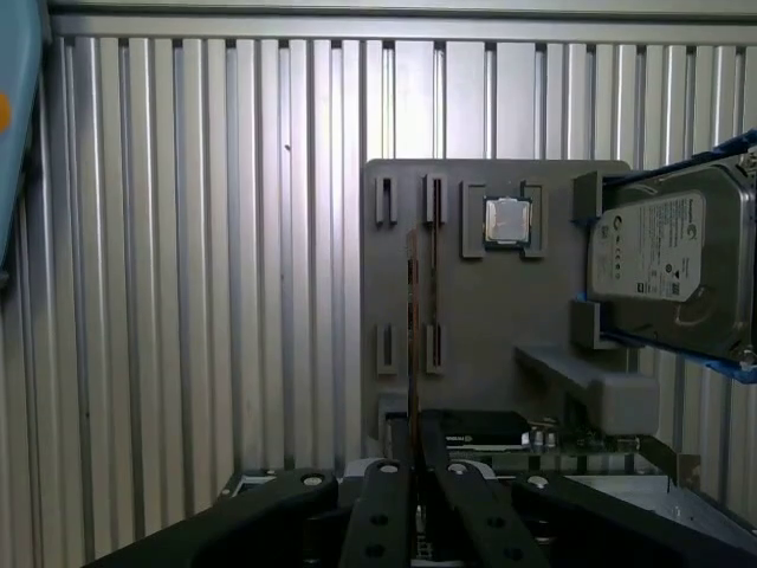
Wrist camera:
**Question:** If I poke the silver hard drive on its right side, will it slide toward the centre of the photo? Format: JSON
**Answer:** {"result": "yes"}

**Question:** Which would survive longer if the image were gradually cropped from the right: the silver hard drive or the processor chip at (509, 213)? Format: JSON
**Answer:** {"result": "the processor chip"}

